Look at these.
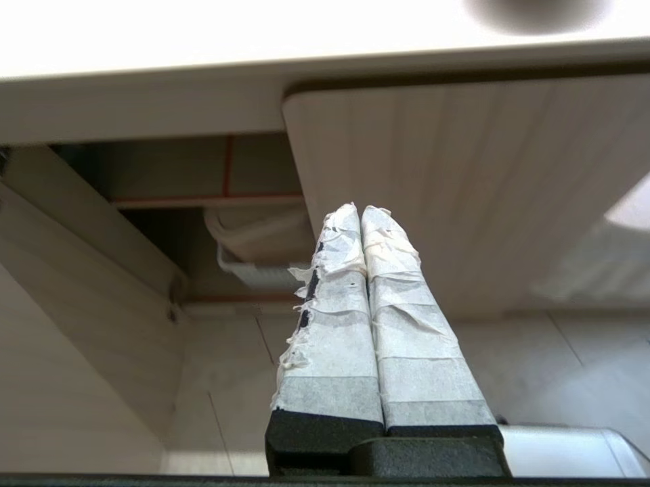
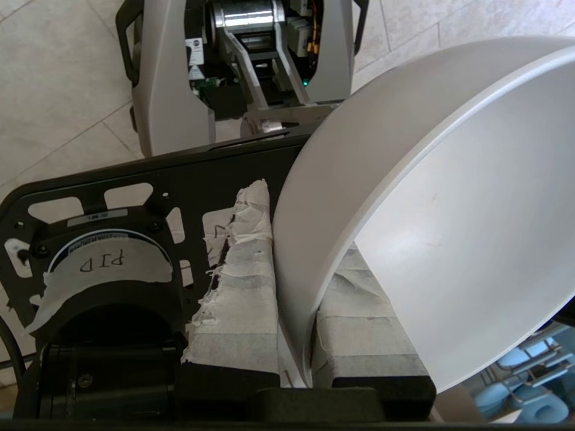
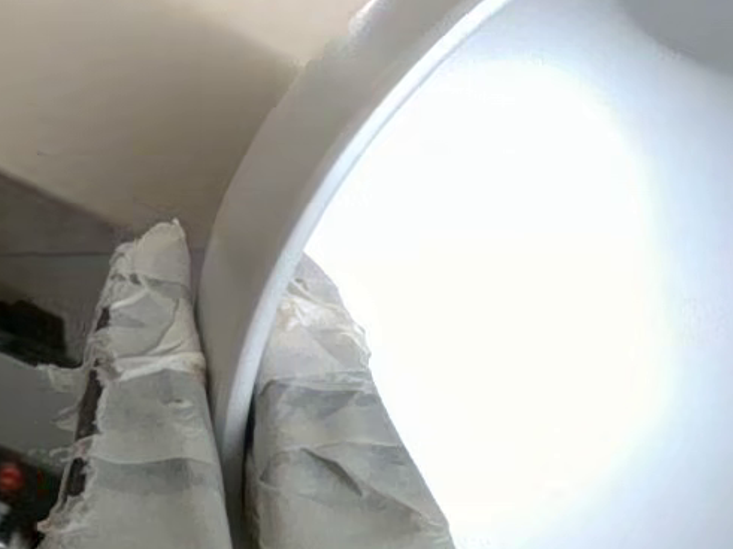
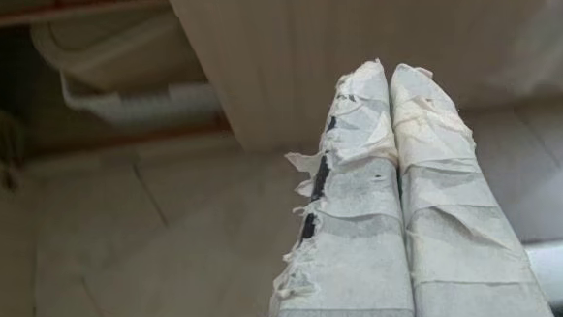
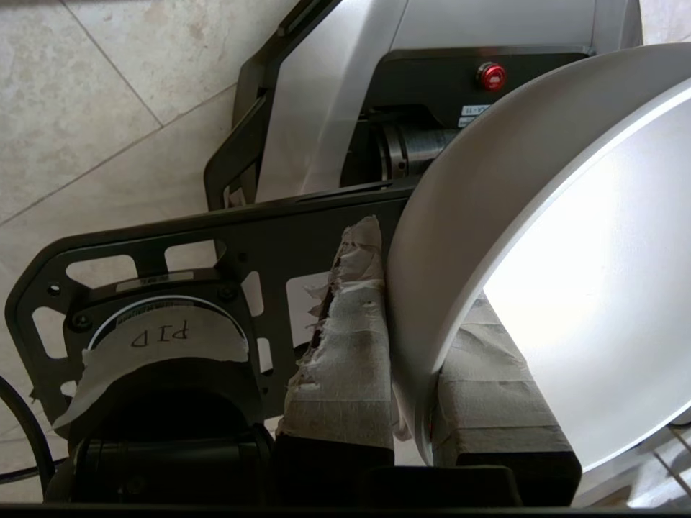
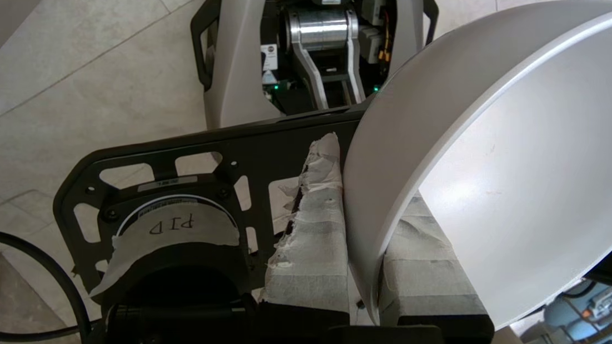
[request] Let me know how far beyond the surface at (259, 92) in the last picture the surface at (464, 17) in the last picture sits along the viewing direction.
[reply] 31.0 centimeters.
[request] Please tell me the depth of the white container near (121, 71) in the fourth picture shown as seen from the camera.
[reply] 98.8 centimeters.
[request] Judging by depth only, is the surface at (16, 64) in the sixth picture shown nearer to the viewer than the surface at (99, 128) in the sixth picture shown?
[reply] Yes.
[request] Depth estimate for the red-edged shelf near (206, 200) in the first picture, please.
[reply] 81.4 centimeters.
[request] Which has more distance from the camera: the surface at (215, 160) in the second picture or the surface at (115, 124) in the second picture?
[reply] The surface at (115, 124) in the second picture.
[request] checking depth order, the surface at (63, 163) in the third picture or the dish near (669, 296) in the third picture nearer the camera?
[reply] The dish near (669, 296) in the third picture.
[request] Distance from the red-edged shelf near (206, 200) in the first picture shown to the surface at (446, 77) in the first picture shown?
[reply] 54.4 centimeters.
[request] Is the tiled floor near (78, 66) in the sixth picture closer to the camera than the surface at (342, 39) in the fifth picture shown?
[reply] No.
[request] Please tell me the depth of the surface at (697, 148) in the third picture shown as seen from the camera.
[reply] 14.4 centimeters.
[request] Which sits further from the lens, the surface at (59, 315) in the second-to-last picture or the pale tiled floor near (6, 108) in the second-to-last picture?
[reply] The pale tiled floor near (6, 108) in the second-to-last picture.
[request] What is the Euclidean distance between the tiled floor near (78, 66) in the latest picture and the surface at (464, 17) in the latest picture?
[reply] 112.8 centimeters.
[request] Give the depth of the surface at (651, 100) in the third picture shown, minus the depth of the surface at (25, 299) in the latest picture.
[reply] -118.5 centimeters.
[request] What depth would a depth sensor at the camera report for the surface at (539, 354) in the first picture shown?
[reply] 111.4 centimeters.
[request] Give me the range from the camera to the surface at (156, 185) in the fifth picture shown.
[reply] 69.7 centimeters.
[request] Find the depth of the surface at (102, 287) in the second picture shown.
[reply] 20.6 centimeters.
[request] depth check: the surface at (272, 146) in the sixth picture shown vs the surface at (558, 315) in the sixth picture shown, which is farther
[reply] The surface at (558, 315) in the sixth picture shown.
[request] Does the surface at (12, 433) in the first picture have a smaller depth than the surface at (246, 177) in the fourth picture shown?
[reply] Yes.
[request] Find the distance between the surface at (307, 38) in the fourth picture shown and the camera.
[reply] 72.6 centimeters.
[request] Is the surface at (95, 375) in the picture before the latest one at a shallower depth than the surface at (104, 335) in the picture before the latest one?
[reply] Yes.
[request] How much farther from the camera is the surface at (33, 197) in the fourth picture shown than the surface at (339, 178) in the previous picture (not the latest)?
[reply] 72.1 centimeters.
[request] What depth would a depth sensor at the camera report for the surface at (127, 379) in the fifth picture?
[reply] 20.4 centimeters.
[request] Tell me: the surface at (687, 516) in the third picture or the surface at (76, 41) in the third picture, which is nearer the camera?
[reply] The surface at (687, 516) in the third picture.
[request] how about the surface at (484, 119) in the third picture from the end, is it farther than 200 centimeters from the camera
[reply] No.
